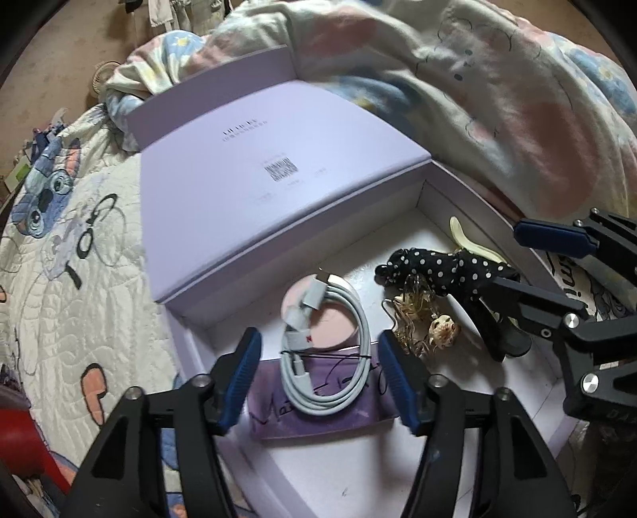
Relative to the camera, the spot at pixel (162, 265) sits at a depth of 132 millimetres.
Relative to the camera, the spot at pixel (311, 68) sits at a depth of 235 millimetres.
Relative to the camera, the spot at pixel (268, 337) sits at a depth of 163 millimetres.
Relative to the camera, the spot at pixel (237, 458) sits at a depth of 93 millimetres.
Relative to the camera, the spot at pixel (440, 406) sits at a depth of 62 millimetres.
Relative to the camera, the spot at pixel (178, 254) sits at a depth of 134 millimetres.
